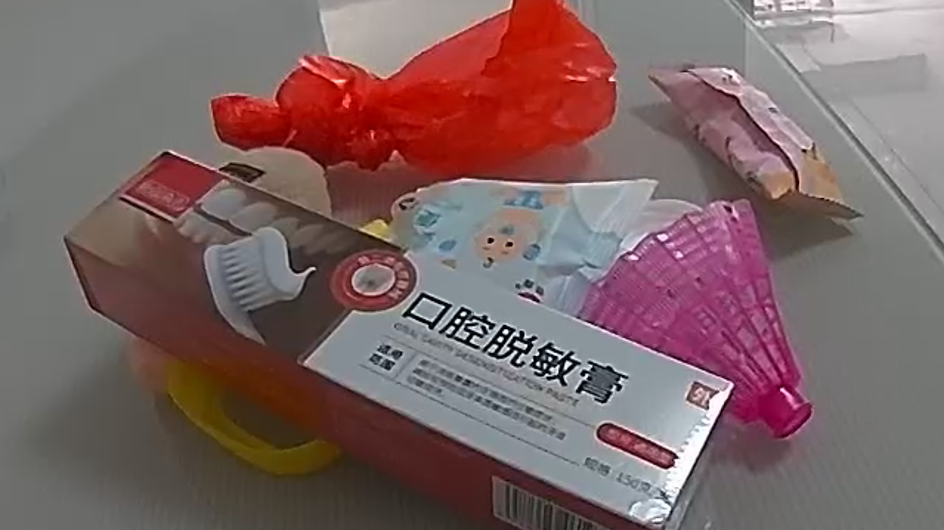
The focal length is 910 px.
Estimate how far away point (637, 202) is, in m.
0.300
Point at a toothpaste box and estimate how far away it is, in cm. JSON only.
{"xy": [504, 406], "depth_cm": 23.0}
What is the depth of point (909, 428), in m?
0.271
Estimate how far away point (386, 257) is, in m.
0.264
